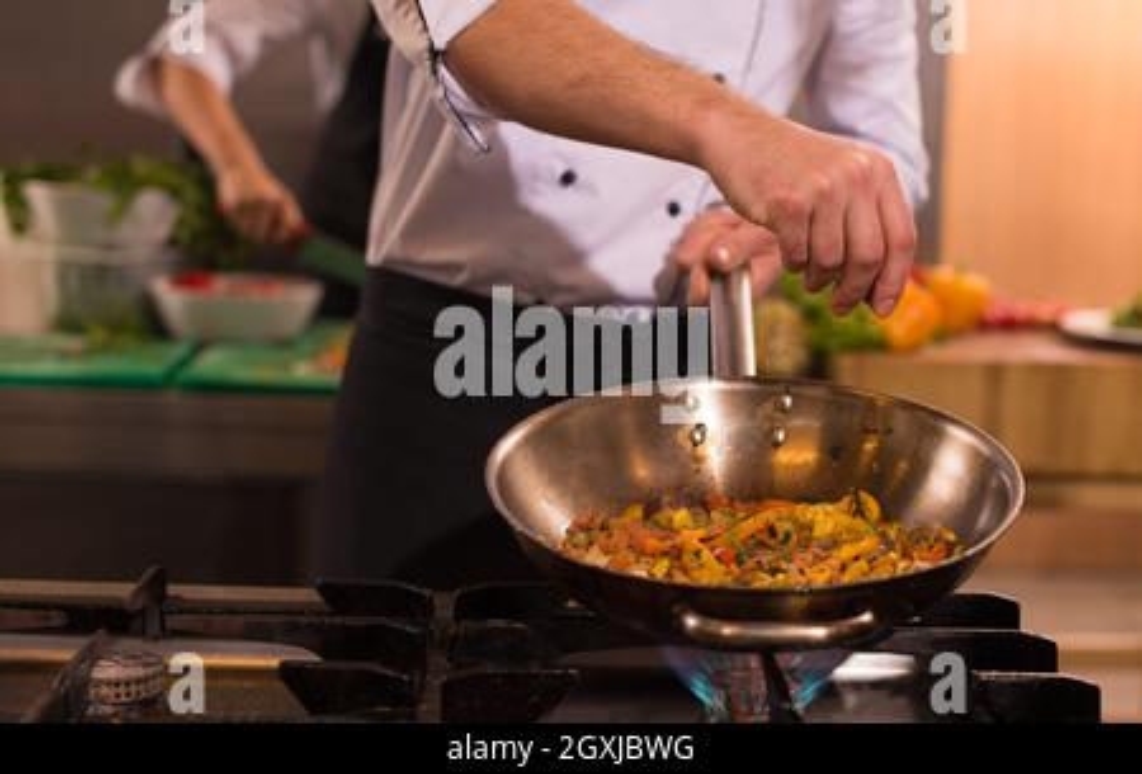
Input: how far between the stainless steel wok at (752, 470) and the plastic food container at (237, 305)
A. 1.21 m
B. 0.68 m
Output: A
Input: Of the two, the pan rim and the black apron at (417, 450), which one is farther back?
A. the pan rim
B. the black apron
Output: B
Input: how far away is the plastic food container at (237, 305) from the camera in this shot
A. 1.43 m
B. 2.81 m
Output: B
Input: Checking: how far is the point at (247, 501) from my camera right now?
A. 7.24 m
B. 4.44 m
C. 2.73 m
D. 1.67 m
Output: C
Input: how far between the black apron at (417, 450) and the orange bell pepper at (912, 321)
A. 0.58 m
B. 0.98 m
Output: B
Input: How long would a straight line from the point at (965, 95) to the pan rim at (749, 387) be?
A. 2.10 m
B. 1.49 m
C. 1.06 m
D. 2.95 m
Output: B
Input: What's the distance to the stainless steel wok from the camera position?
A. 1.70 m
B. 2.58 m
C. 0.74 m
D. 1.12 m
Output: A
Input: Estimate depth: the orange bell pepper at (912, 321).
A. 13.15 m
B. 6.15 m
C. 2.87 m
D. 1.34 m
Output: C
